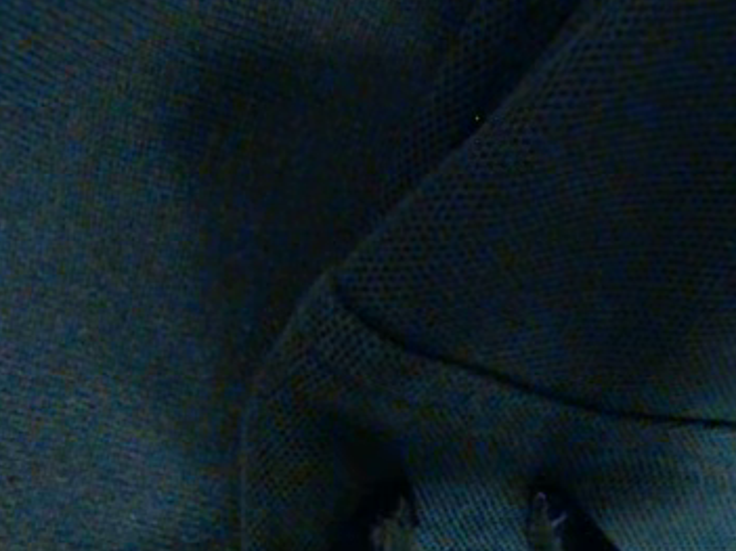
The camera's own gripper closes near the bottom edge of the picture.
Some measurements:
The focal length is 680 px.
Q: For the gripper to line up with the dark fabric at [474, 202], what vertical move in the gripper's frame is needed?
1: down by 0.04 m 2: up by 0.04 m
A: 2
Q: Depth reading at the dark fabric at [474, 202]?
1: 0.18 m 2: 0.09 m 3: 0.37 m 4: 0.04 m
A: 2
